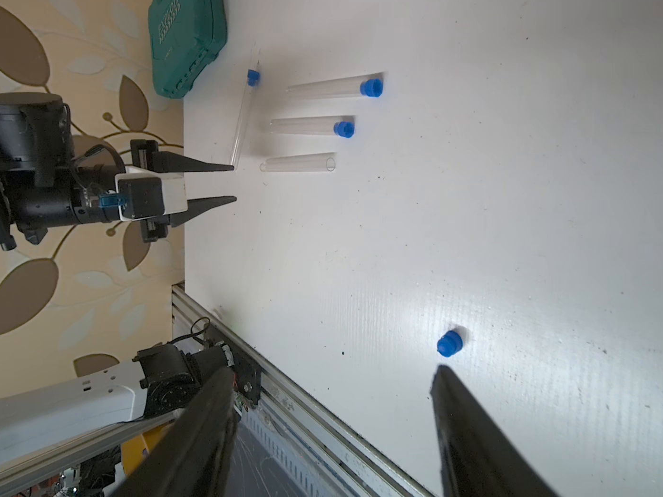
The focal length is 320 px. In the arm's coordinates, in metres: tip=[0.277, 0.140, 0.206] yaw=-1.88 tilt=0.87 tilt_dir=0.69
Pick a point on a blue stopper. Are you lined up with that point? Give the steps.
Blue stopper: pixel (449, 345)
Where the gripper would land if lowered straight down: (520, 274)
Error right in the picture ≈ -0.047 m
Error up in the picture ≈ -0.062 m
Picture right, in the arm's axes = (cos(yaw), sin(yaw)) = (cos(-1.88), sin(-1.88)) = (-0.304, -0.953)
Picture up, in the arm's axes = (-sin(yaw), cos(yaw)) = (0.953, -0.304)
Move = error right × picture right + error up × picture up = -0.047 × (-0.304, -0.953) + (-0.062) × (0.953, -0.304) = (-0.045, 0.064) m
Target = tip + move = (0.277, 0.140) + (-0.045, 0.064) = (0.232, 0.204) m
Length of the move = √((-0.045)² + 0.064²) = 0.078 m
Lined up (within 0.02 m)? 0.078 ≥ 0.02, so no
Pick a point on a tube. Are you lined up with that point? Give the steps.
Tube: pixel (310, 162)
Where the gripper would land if lowered straight down: (520, 274)
Error right in the picture ≈ -0.228 m
Error up in the picture ≈ 0.090 m
Picture right, in the arm's axes = (cos(yaw), sin(yaw)) = (cos(-1.88), sin(-1.88)) = (-0.304, -0.953)
Picture up, in the arm's axes = (-sin(yaw), cos(yaw)) = (0.953, -0.304)
Move = error right × picture right + error up × picture up = -0.228 × (-0.304, -0.953) + 0.090 × (0.953, -0.304) = (0.155, 0.190) m
Target = tip + move = (0.277, 0.140) + (0.155, 0.190) = (0.432, 0.330) m
Length of the move = √(0.155² + 0.190²) = 0.245 m
Lined up (within 0.02 m)? 0.245 ≥ 0.02, so no
